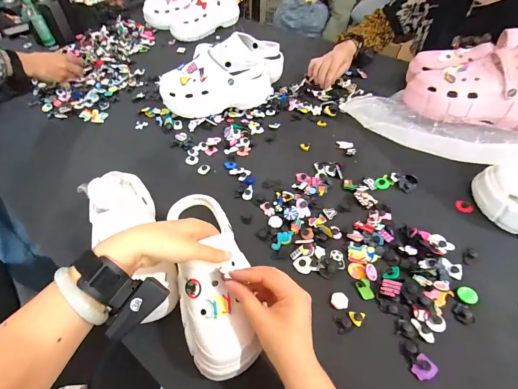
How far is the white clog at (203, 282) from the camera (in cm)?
38.8
